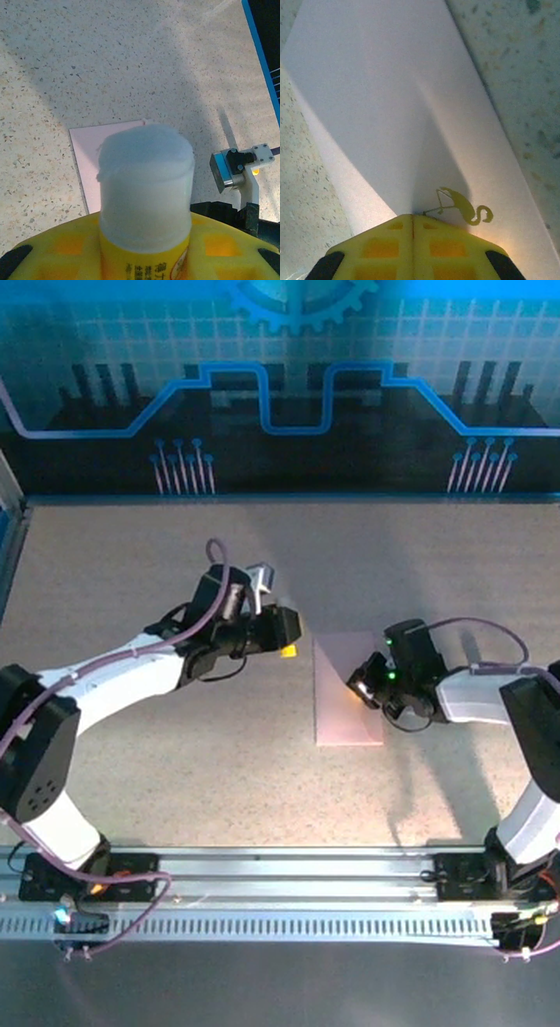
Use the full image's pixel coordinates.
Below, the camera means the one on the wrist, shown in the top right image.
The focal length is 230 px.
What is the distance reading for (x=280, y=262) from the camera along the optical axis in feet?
1.132

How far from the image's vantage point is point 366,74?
0.089 metres

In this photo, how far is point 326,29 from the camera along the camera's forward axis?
9.8 cm

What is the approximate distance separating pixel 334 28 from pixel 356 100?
0.101 ft

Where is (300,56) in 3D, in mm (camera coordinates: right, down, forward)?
(-65, -45, 120)

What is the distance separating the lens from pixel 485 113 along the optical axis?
62 mm

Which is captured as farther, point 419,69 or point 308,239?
point 308,239

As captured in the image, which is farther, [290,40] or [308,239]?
[308,239]

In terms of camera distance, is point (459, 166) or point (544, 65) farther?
point (459, 166)

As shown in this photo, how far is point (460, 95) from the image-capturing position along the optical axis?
6.5 centimetres

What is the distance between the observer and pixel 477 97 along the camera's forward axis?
0.062 m

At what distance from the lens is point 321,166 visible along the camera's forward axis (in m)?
0.141

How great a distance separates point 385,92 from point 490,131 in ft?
0.137

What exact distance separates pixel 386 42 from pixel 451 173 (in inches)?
1.93

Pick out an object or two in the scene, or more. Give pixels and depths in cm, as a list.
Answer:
- envelope (398, 87): 8.0 cm

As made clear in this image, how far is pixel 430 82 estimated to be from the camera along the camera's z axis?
70 millimetres

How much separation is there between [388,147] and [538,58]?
0.197 ft

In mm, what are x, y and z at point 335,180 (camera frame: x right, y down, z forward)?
(-50, 24, 133)
